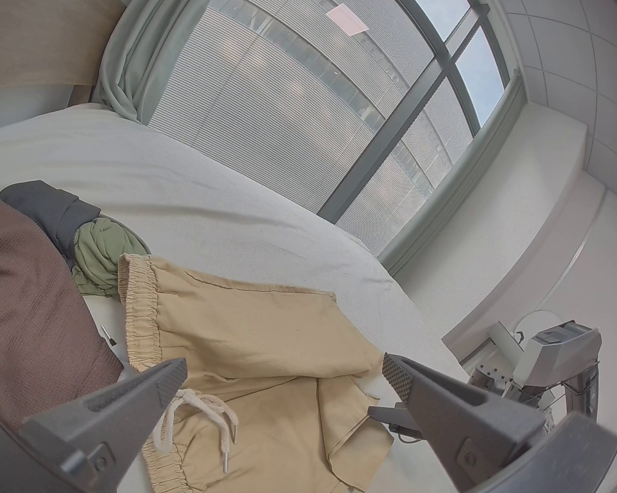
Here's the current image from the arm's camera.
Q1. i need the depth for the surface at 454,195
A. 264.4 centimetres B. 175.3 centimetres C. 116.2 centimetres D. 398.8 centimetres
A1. B

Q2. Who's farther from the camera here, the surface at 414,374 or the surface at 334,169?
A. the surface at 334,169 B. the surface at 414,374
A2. A

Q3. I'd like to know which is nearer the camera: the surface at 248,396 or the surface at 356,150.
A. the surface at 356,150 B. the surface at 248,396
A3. B

